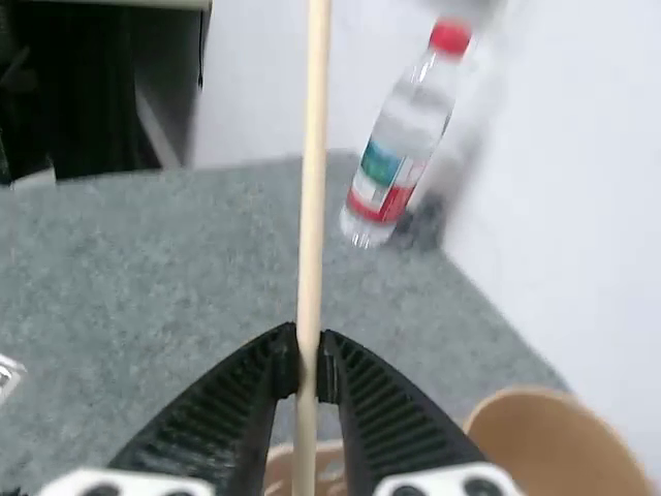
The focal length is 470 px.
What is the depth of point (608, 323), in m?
0.402
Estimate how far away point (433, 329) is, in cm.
44.6
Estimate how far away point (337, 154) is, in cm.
61.7
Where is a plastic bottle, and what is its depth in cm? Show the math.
Location: (414, 118)
Edges: (352, 242), (460, 25)
Size in the image = sqrt((460 - 352)**2 + (242 - 25)**2) = 242 px
Actual size ~ 22.6 cm
Depth = focal length * actual size / size in the image = 470 * 22.6 / 242 = 43.9 cm
